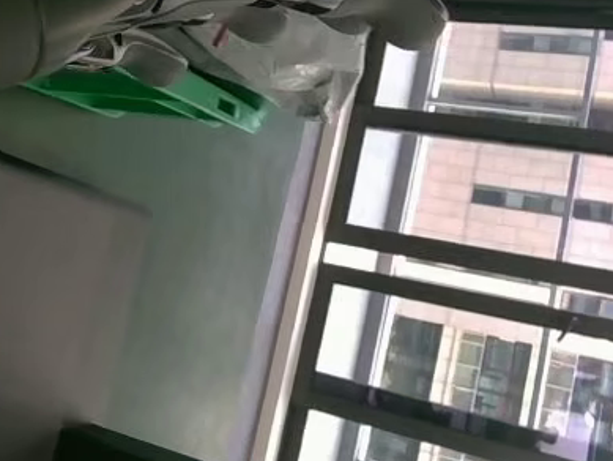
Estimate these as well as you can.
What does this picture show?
A tilted indoor view of a dark-framed window looking out on a pinkish building, with a green plastic object and a clear plastic bag near the top.
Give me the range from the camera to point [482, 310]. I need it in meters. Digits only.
2.12
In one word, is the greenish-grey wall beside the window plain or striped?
Plain
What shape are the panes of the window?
Rectangular
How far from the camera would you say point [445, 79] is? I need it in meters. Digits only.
2.33
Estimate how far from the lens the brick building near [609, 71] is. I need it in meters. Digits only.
2.14
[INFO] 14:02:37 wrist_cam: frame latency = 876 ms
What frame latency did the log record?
The log recorded a frame latency of 876 ms.
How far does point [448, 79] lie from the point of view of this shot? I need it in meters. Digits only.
2.33
